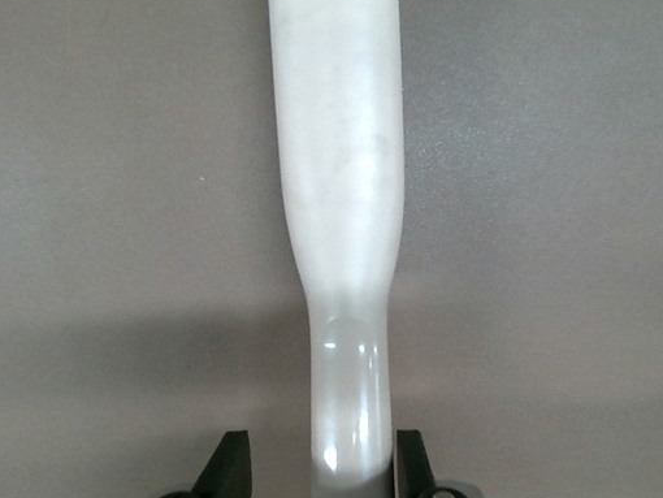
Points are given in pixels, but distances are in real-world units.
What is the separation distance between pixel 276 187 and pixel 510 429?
13.5 centimetres

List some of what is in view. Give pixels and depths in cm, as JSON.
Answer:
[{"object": "brush handle", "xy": [333, 155], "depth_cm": 14.2}]

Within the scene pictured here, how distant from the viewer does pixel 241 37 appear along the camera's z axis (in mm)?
198

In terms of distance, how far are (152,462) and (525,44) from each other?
0.223m

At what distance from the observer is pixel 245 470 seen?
152 mm

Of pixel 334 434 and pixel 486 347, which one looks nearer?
pixel 334 434

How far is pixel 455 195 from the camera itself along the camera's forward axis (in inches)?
7.63

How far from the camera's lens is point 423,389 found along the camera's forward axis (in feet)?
0.650

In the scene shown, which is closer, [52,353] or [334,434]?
[334,434]

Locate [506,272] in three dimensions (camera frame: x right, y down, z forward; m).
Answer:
(0.069, 0.009, 0.194)

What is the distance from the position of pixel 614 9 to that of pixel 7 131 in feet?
0.786

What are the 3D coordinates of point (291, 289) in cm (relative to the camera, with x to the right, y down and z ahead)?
(-1.6, 1.6, 20.1)

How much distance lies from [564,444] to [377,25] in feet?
0.561

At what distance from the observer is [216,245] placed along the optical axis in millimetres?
202

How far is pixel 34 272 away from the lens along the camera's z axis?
20.9 centimetres

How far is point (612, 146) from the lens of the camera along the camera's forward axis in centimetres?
18.8

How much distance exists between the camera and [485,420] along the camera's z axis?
0.197 m
